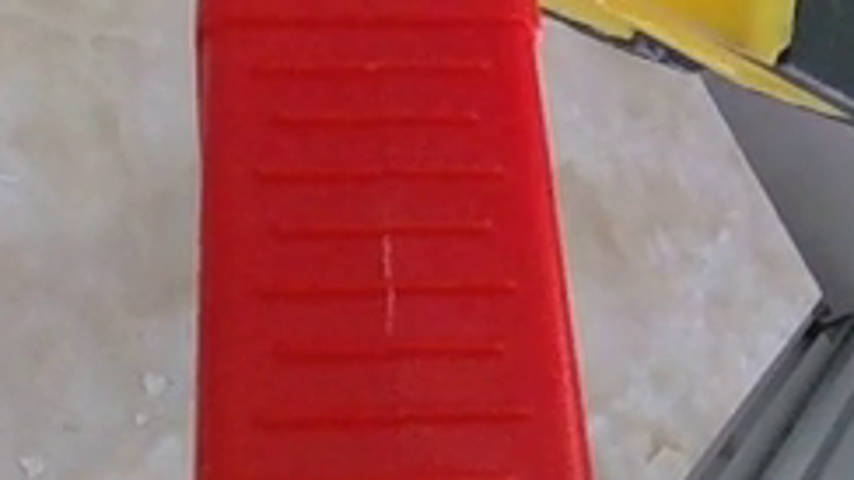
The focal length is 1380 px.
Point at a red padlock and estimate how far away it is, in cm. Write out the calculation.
Position in the image: (400, 345)
Edge pixels: (197, 364), (575, 364)
Span in the image = 575 - 197 = 378 px
True span ≈ 1.9 cm
Distance = focal length × true span / span in the image = 1380 × 1.9 / 378 = 6.9 cm
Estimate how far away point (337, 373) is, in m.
0.070
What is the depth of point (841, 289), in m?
0.772
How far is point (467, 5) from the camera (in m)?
0.082
